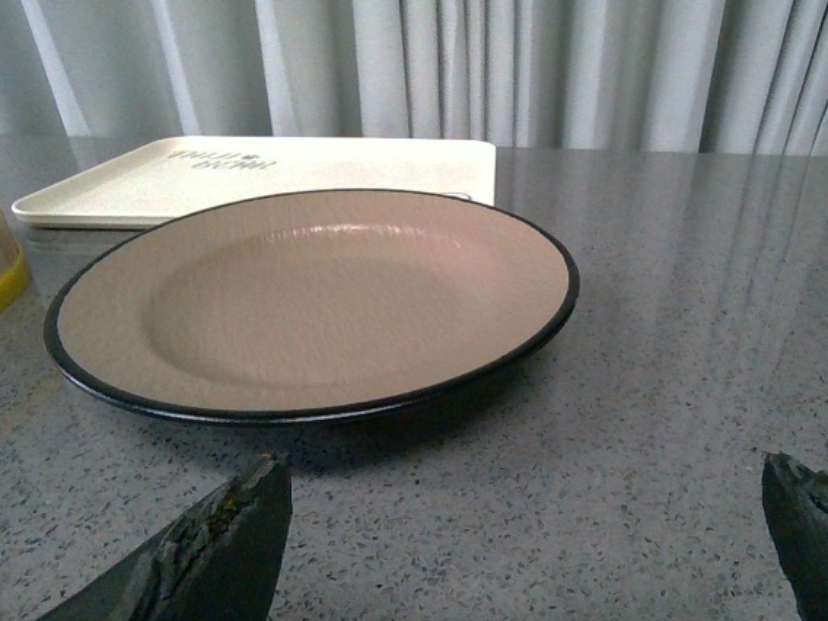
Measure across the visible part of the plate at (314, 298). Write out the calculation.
True size ≈ 21.3 cm
Opposite edges: (43, 328), (580, 285)
Size in pixels = sqrt((580 - 43)^2 + (328 - 285)^2) = 539 px
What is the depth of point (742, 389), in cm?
26.8
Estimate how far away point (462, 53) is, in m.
0.644
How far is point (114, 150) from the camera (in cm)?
67.8
